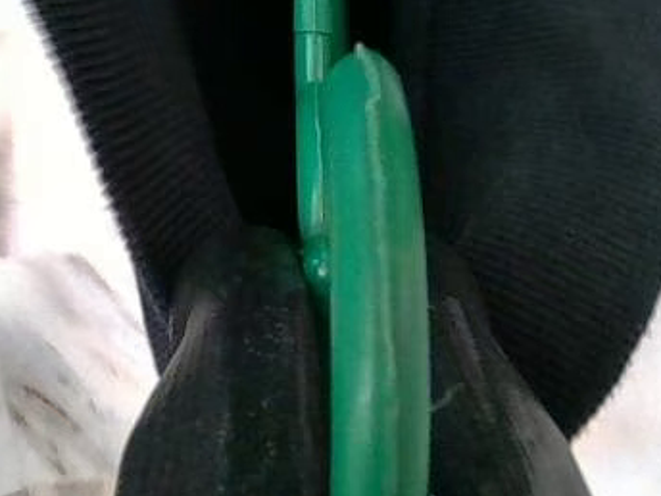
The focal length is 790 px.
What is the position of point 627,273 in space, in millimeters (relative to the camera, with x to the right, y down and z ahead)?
(35, 3, 97)

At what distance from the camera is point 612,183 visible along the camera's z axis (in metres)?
0.10

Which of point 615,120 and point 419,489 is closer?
point 419,489

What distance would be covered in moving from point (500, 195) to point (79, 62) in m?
0.05

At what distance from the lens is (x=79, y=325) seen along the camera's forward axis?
3.337 feet

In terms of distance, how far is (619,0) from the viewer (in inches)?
4.24

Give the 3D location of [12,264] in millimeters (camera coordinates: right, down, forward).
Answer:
(-443, 23, 1048)

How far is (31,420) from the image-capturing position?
3.607 ft

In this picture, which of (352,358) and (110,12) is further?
(110,12)

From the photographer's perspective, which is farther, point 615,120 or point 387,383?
point 615,120

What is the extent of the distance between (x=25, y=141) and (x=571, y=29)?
3.242 feet

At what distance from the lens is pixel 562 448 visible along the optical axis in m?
0.07

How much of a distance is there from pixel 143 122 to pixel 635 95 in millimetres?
64

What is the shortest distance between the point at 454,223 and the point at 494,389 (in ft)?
0.11

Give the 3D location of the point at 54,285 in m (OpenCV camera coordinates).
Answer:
(-0.371, 0.050, 1.020)

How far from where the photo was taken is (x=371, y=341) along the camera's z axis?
57 millimetres

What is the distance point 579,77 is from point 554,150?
0.039 ft

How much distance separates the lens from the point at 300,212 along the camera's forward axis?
0.08m

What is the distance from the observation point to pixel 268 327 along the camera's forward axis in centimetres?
6.6

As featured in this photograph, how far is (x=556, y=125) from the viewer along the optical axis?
0.10 m
